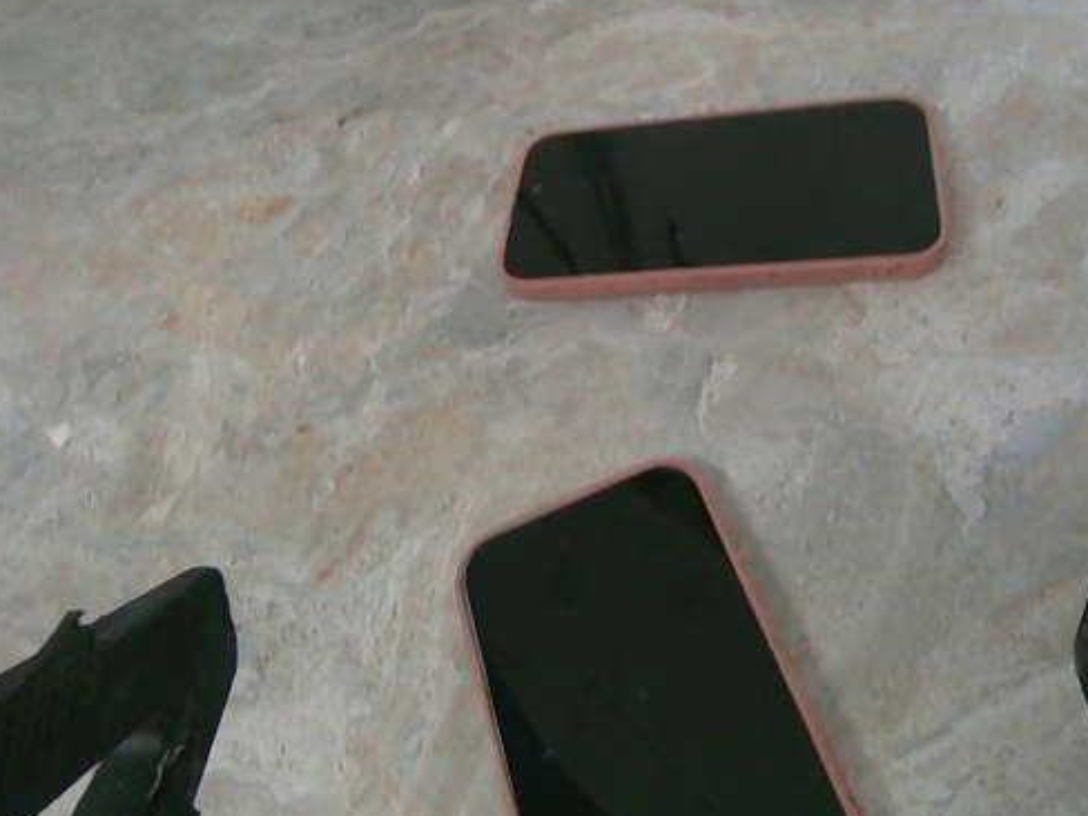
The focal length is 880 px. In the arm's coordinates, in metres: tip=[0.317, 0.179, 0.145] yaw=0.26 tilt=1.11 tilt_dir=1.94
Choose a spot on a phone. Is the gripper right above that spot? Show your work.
Phone: pixel (647, 707)
Spot straight below the gripper: (786, 785)
Error right in the picture ≈ -0.032 m
Error up in the picture ≈ 0.019 m
Picture right, in the arm's axes = (cos(yaw), sin(yaw)) = (cos(0.26), sin(0.26)) = (0.966, 0.257)
Picture up, in the arm's axes = (-sin(yaw), cos(yaw)) = (-0.257, 0.966)
Move = error right · picture right + error up · picture up = -0.032 · (0.966, 0.257) + 0.019 · (-0.257, 0.966) = (-0.036, 0.010) m
Goal = tip + move = (0.317, 0.179) + (-0.036, 0.010) = (0.281, 0.189) m
Length of the move = √((-0.036)² + 0.010²) = 0.037 m
Lined up (within 0.02 m)? 0.037 ≥ 0.02, so no
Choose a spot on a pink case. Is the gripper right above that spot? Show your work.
Pink case: pixel (672, 462)
Spot straight below the gripper: (786, 785)
Error right in the picture ≈ -0.025 m
Error up in the picture ≈ 0.082 m
Picture right, in the arm's axes = (cos(yaw), sin(yaw)) = (cos(0.26), sin(0.26)) = (0.966, 0.257)
Picture up, in the arm's axes = (-sin(yaw), cos(yaw)) = (-0.257, 0.966)
Move = error right · picture right + error up · picture up = -0.025 · (0.966, 0.257) + 0.082 · (-0.257, 0.966) = (-0.045, 0.073) m
Goal = tip + move = (0.317, 0.179) + (-0.045, 0.073) = (0.272, 0.252) m
Length of the move = √((-0.045)² + 0.073²) = 0.086 m
Lined up (within 0.02 m)? 0.086 ≥ 0.02, so no
